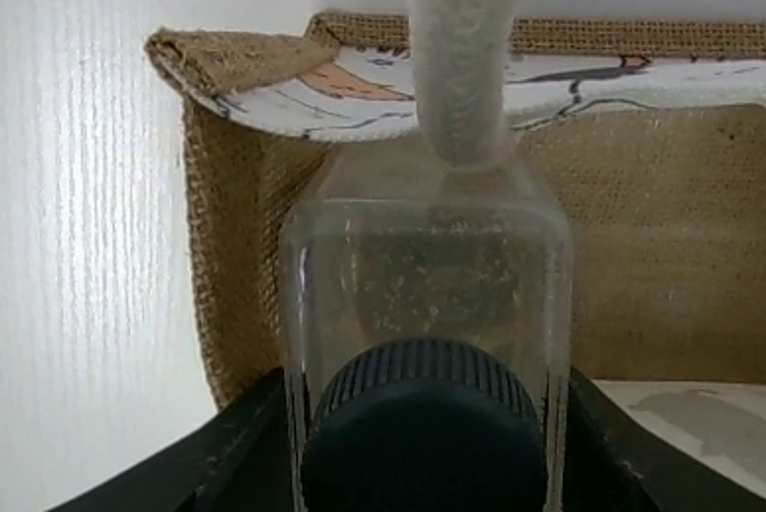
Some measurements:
Measured only along the gripper's pointing direction, how far away from the fingertips is the bag located at (725,236) (cm)? Digits only.
10.8
Left or right of the claw is the bag located at (725,236)?
right
